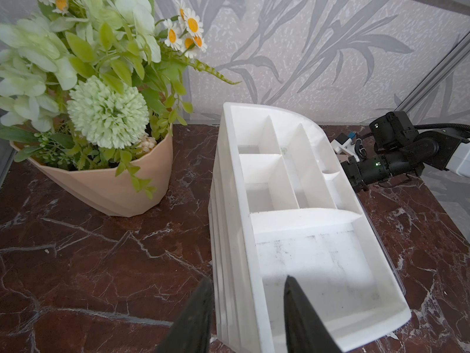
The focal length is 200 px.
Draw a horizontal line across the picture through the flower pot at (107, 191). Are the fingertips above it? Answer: No.
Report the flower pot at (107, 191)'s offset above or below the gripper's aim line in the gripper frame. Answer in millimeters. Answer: Down by 59mm.
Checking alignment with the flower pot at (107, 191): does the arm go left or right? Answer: Left.
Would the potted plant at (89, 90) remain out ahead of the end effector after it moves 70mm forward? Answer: Yes.
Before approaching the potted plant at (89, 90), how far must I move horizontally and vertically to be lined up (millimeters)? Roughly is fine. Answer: Left by 135mm, up by 73mm.
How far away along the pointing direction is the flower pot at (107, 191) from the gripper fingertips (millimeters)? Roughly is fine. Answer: 180mm.
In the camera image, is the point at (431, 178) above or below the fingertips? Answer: Above.
